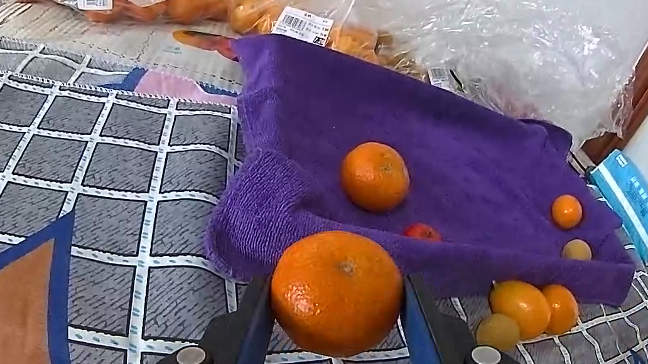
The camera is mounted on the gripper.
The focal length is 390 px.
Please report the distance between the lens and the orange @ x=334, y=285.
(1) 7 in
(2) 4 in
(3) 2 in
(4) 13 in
(2) 4 in
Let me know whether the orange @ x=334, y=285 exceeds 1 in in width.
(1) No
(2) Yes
(2) Yes
